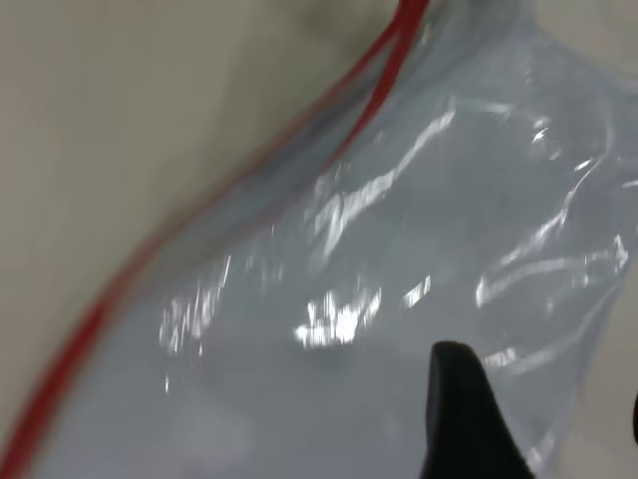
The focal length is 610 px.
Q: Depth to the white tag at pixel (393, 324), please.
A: I can't answer that: there isn't a white tag in the photo.
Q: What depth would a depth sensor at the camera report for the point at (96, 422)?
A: 11.8 inches.
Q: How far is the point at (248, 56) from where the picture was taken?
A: It's roughly 13.4 inches from the lens.
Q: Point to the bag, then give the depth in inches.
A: (379, 298), 12.4 inches
